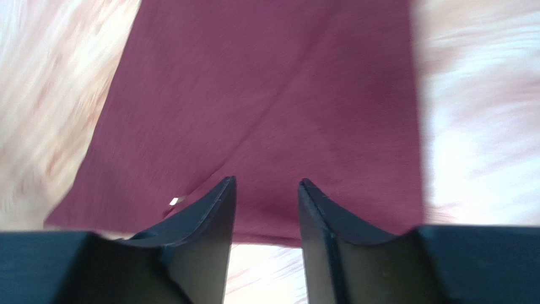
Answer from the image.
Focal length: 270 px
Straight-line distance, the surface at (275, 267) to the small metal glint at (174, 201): 12.6 cm.
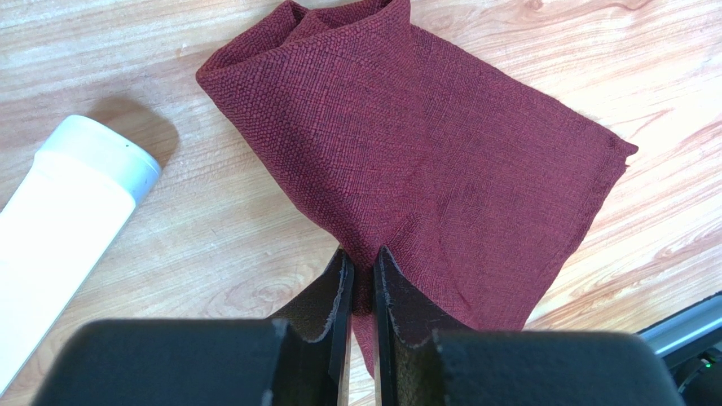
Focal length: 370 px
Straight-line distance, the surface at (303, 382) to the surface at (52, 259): 12.1 cm.
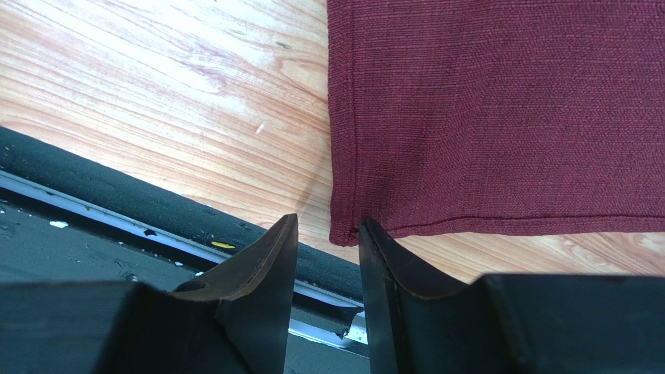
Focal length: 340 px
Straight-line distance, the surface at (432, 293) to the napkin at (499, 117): 9.8 cm.
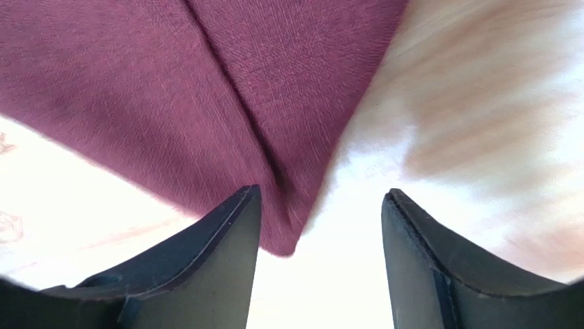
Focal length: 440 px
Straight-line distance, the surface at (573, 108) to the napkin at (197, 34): 13.1 cm.
